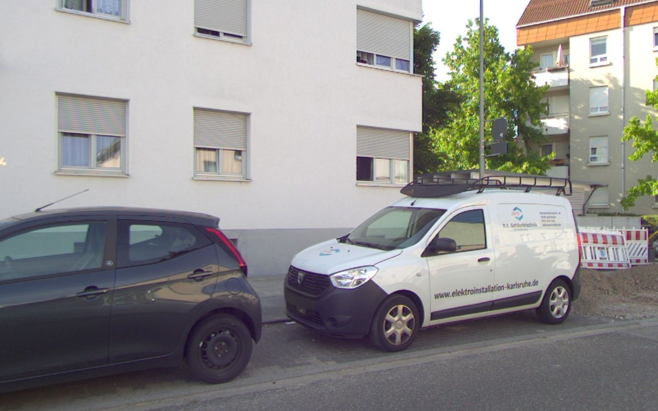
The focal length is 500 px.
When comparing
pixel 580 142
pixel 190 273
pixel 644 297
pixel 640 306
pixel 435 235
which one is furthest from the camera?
pixel 580 142

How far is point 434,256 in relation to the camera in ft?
18.7

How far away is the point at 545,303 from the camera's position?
6.72 metres

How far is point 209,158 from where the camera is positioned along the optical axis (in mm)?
10354

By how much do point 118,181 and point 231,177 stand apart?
2152 millimetres

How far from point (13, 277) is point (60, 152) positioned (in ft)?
20.5

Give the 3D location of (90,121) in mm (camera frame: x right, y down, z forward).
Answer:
(-4304, -1461, 9050)

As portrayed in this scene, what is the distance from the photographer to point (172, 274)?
4011mm

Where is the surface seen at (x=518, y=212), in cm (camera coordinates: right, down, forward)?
(252, 9, 659)

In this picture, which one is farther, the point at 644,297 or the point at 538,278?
the point at 644,297

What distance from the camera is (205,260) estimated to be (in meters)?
4.28

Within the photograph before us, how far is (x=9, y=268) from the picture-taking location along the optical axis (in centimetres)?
359

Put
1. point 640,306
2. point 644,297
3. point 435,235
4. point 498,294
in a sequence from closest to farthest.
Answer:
1. point 435,235
2. point 498,294
3. point 640,306
4. point 644,297

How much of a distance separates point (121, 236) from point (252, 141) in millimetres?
6596

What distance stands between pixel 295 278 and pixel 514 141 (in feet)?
93.5

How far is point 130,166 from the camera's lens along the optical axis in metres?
9.28

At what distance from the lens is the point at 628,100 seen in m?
27.8

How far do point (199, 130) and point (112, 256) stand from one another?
637 centimetres

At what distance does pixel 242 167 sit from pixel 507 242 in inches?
235

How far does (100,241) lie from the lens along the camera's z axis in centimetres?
392

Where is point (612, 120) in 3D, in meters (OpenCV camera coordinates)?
(16.16, -4.68, 28.22)

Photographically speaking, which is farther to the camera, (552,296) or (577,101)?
(577,101)

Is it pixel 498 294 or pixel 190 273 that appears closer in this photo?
pixel 190 273
